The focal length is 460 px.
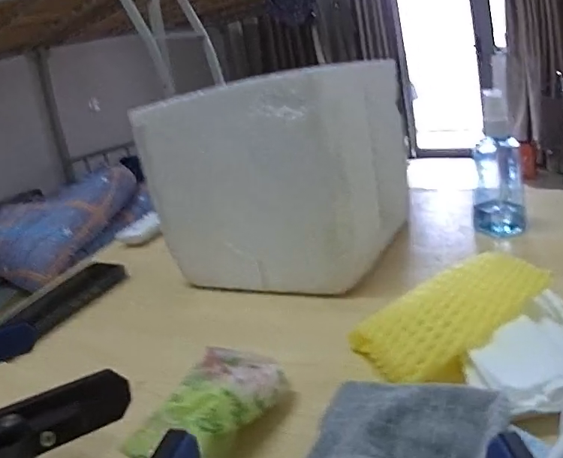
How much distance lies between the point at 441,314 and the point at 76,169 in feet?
8.872

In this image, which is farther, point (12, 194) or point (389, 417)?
point (12, 194)

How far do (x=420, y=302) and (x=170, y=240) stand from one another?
22.1 cm

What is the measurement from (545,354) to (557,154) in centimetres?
313.0

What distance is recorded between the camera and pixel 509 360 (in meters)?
0.190

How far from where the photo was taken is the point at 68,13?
181.3 cm

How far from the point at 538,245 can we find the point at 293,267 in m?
0.204

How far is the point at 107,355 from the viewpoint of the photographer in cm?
32.0

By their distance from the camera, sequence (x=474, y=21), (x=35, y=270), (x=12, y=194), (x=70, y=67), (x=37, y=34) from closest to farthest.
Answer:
(x=35, y=270) → (x=37, y=34) → (x=12, y=194) → (x=70, y=67) → (x=474, y=21)

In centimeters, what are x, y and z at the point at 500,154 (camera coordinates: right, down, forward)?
(17.9, -6.8, 35.2)

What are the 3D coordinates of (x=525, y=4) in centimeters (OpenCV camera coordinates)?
(165.1, -172.3, 271.6)

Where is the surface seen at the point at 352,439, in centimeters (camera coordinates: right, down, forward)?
(2.5, 7.8, 15.7)

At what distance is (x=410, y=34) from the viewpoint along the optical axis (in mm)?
3436

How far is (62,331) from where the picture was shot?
0.379m

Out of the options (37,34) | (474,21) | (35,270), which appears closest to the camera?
(35,270)

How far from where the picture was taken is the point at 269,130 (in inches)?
11.74

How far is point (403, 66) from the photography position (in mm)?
3457

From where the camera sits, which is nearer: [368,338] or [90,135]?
[368,338]

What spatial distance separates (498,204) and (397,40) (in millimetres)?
3446

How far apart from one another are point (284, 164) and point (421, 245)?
0.154 m

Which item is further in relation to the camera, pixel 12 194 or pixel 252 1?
pixel 252 1

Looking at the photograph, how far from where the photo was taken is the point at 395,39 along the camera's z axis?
3383mm

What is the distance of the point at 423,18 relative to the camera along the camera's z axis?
10.953 ft
